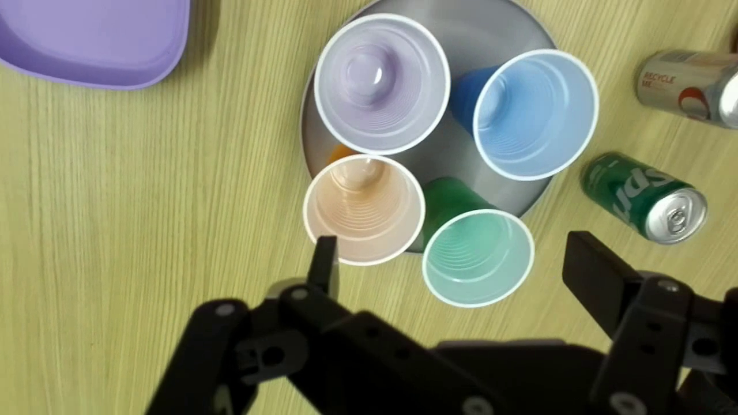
Operator: If a pointer landed on the green cup located at (478, 259) when it was meant for the orange cup located at (363, 211), which direction would correct it, left or right?
Robot: Left
Operator: In 'from the camera, the orange cup located at (363, 211) is on the ___ of the green cup located at (478, 259)', which option is incorrect, right or left?
Robot: Right
Operator: If the blue cup located at (537, 115) is handed over to where the magenta cup located at (381, 84) sits, which way does it travel in the image, left or right?
Robot: Left
